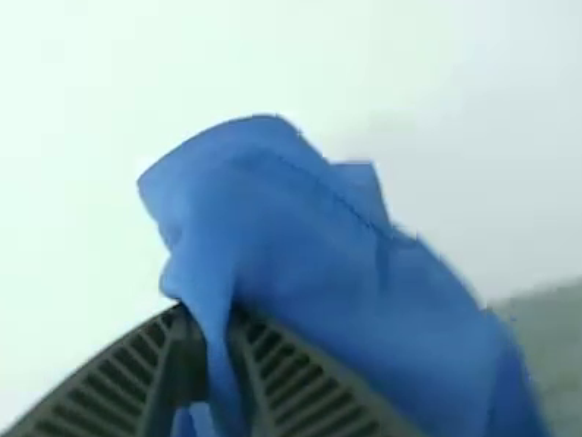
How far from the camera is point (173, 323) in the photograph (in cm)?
12.4

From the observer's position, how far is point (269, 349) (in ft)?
0.392

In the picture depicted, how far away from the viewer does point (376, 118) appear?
474mm

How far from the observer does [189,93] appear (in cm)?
46.1

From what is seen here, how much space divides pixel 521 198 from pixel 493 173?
3.3 centimetres

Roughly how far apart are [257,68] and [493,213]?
0.214m

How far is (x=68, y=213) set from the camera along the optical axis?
0.504 meters

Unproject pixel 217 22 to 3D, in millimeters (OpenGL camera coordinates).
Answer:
(-50, 132, -443)

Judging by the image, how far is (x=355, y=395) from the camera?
10.2cm

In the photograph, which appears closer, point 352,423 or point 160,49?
point 352,423

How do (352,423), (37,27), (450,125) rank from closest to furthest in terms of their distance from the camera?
(352,423) → (37,27) → (450,125)

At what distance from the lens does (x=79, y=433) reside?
0.093m

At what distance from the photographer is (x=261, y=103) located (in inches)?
18.57

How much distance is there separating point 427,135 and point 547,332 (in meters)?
0.177

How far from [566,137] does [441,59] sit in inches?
4.35

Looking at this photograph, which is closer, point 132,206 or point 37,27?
point 37,27

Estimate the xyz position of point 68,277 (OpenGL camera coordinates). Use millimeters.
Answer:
(-183, -49, -534)

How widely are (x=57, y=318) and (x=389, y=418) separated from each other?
0.509 metres

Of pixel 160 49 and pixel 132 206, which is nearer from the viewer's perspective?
pixel 160 49

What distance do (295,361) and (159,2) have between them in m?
0.374

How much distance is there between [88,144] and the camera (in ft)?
1.565

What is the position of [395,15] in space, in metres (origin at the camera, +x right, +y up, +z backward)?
(0.069, 0.136, -0.446)

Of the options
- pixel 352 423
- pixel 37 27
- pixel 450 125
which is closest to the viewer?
pixel 352 423
